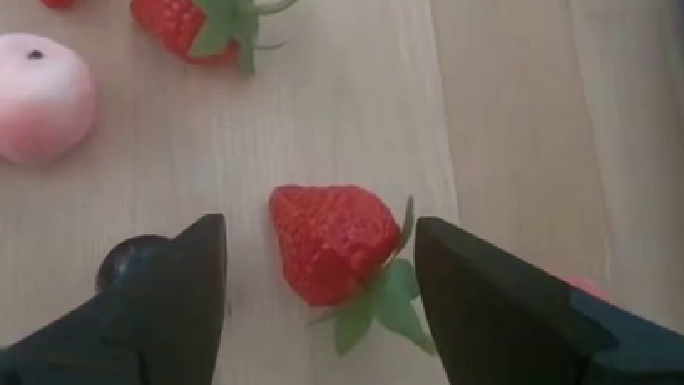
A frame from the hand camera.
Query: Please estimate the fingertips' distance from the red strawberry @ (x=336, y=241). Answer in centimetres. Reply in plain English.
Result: Something like 2.2 cm.
